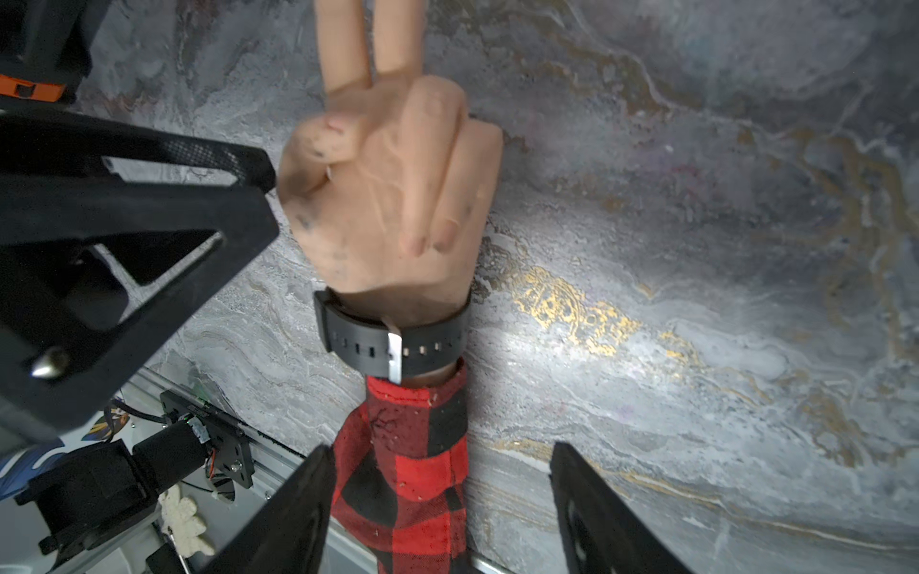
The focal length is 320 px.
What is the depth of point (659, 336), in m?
0.149
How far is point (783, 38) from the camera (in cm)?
11.0
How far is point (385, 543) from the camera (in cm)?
18.9
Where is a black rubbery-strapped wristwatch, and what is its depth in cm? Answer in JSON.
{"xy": [390, 353], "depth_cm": 12.7}
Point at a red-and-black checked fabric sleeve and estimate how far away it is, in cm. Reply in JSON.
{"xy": [400, 443], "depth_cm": 16.1}
